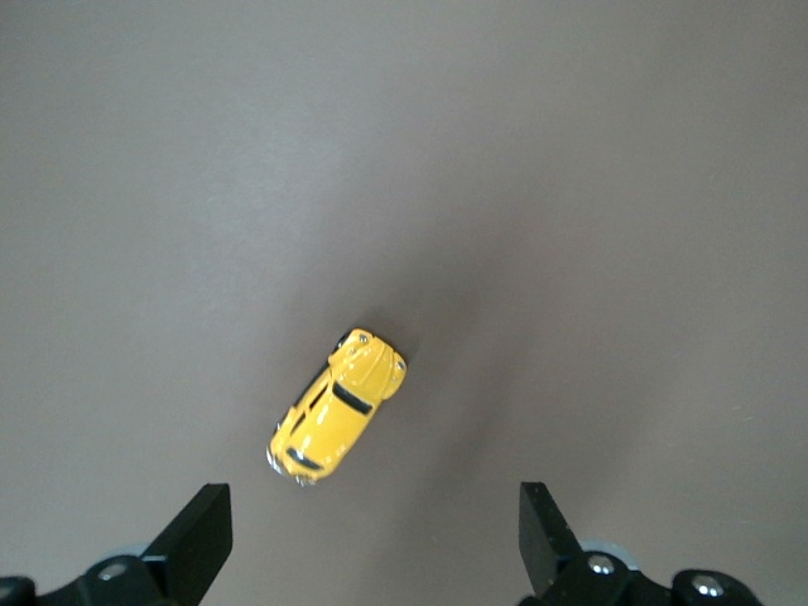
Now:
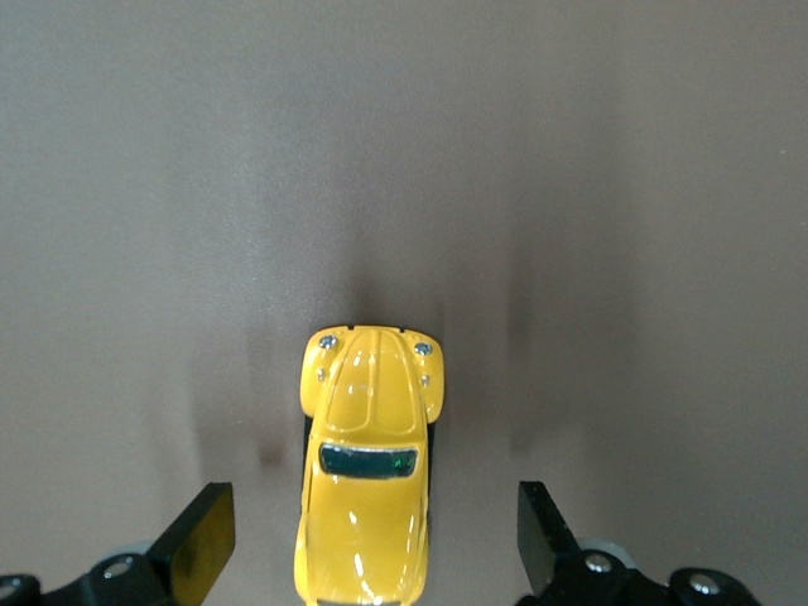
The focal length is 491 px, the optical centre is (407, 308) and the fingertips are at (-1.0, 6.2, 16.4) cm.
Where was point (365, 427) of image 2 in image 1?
[358, 384]
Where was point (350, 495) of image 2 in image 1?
[336, 409]
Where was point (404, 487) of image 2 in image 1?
[360, 420]
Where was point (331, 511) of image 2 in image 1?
[324, 412]
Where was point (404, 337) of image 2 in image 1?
[394, 355]
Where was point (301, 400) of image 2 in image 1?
[331, 356]
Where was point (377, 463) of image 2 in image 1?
[355, 402]
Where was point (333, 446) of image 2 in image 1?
[340, 384]
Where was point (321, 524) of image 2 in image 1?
[316, 414]
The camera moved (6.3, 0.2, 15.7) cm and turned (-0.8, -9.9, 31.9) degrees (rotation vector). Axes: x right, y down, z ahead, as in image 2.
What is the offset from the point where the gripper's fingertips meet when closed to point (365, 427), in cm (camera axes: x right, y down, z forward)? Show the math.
Same point in image 1: (358, 384)
Lens distortion: small
Without the rotation = (358, 384) rotated by (0.8, 9.9, -31.9) degrees = (485, 369)
Parallax in x = 485 - 365 = 120 px
Pixels from centre = 485 - 407 = 78 px
Depth = (focal length × move right - pixels from centre × move ahead) / parallax = (491 × 6.3 - 78 × 15.7) / 120 = (3093.3 - 1224.6) / 120 = 1868.7 / 120 = 15.6 cm
Right of the camera = (x - centre x) × depth / focal length = (365 - 407) × 15.6 / 491 = -1.3 cm
Down from the camera = (y - centre y) × depth / focal length = (427 - 308) × 15.6 / 491 = 3.8 cm
From the fingertips = (right, down, depth) - fingertips = (-1.3, 3.8, 15.6) - (-1.0, 6.2, 16.4) = (-0.3, -2.4, -0.8) cm
Between the fingers? no
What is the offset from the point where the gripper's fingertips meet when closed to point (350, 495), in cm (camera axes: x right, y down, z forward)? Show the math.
Same point in image 1: (336, 409)
Lens distortion: small
Without the rotation = (336, 409) rotated by (0.8, 9.9, -31.9) degrees = (479, 401)
Parallax in x = 479 - 350 = 129 px
Pixels from centre = 479 - 407 = 72 px
Depth = (focal length × move right - pixels from centre × move ahead) / parallax = (491 × 6.3 - 72 × 15.7) / 129 = (3093.3 - 1130.4) / 129 = 1962.9 / 129 = 15.2 cm
Right of the camera = (x - centre x) × depth / focal length = (350 - 407) × 15.2 / 491 = -1.8 cm
Down from the camera = (y - centre y) × depth / focal length = (495 - 308) × 15.2 / 491 = 5.8 cm
From the fingertips = (right, down, depth) - fingertips = (-1.8, 5.8, 15.2) - (-1.0, 6.2, 16.4) = (-0.8, -0.4, -1.2) cm
Between the fingers? yes
